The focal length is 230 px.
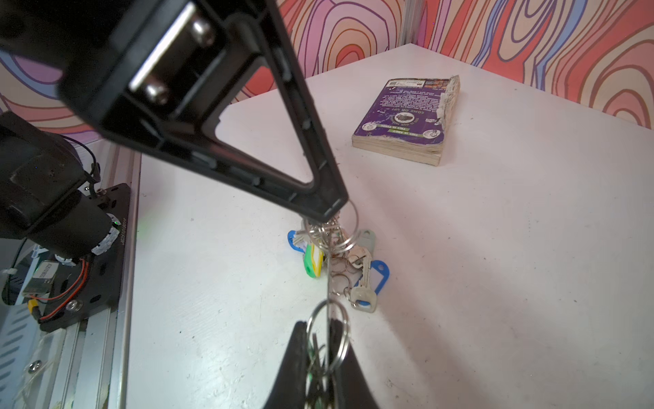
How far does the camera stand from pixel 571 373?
17.4cm

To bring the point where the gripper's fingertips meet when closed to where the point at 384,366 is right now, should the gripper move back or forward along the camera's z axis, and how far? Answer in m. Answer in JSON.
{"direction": "forward", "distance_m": 0.094}

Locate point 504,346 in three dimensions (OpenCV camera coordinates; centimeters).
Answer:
(15.7, 11.0, 18.8)

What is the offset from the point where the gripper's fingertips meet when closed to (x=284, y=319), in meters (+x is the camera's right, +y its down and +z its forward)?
(-0.027, 0.053, 0.125)

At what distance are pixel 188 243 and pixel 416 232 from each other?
10.87 inches

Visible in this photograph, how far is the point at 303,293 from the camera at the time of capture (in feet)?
0.765

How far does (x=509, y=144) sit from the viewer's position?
338mm

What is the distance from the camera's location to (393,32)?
637mm

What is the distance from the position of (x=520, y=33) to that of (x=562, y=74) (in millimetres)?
107

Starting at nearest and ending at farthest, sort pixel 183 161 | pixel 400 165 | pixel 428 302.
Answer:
1. pixel 183 161
2. pixel 428 302
3. pixel 400 165

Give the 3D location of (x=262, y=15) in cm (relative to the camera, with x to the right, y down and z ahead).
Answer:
(-1.4, -4.9, 6.4)

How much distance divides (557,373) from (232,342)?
0.264 m

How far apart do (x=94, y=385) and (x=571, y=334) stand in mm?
408

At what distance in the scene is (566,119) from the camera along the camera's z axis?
0.362 m

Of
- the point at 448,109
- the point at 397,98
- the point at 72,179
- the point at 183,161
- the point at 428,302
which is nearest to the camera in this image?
the point at 183,161

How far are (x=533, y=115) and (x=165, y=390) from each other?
59.0 centimetres

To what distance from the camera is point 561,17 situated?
39.2 cm

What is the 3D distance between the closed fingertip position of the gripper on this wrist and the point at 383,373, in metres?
0.134

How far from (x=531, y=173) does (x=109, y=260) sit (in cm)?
53.4

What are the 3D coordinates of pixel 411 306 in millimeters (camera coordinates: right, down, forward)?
(92, 91, 214)

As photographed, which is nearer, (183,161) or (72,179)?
(183,161)

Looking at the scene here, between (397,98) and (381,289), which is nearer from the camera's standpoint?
(381,289)

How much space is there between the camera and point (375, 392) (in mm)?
179

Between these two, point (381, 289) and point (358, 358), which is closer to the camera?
point (358, 358)

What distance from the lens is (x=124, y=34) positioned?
0.059 metres

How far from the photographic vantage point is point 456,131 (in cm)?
37.1

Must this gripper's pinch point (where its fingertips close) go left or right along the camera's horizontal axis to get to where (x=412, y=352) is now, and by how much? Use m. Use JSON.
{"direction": "right", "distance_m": 0.084}
